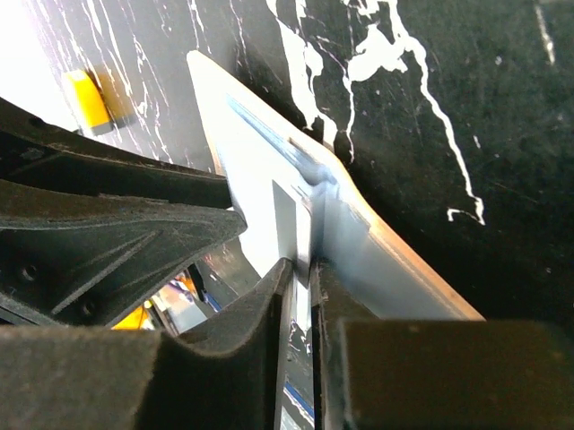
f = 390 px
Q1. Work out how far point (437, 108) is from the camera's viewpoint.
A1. Estimated at 84 millimeters.

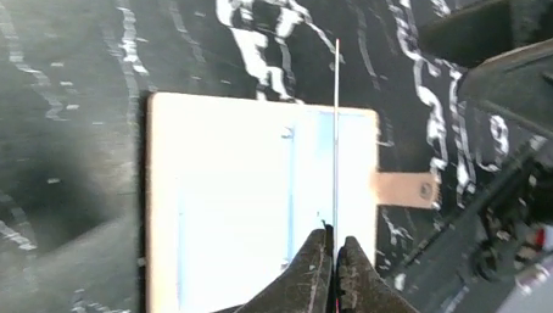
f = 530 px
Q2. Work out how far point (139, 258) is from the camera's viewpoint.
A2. Estimated at 239 millimeters.

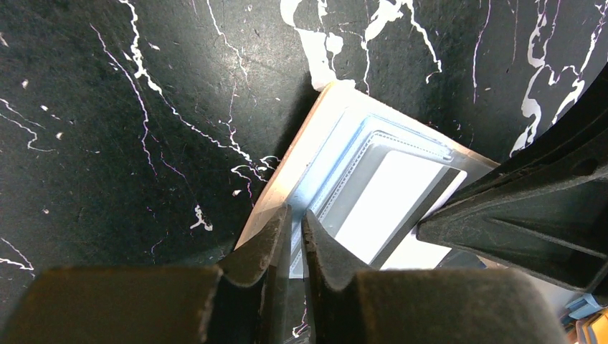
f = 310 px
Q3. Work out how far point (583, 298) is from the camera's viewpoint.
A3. Estimated at 580 millimeters.

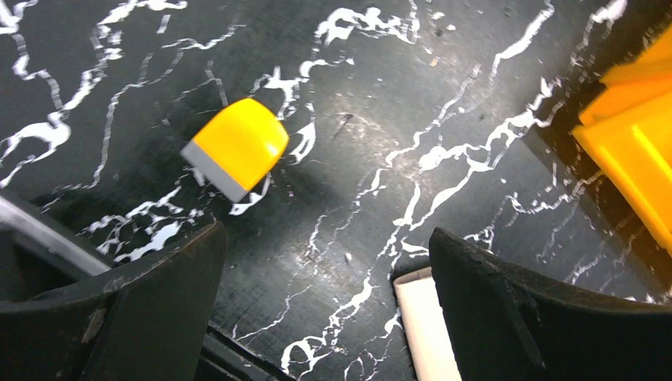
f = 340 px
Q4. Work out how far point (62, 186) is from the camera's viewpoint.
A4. Estimated at 206 millimeters.

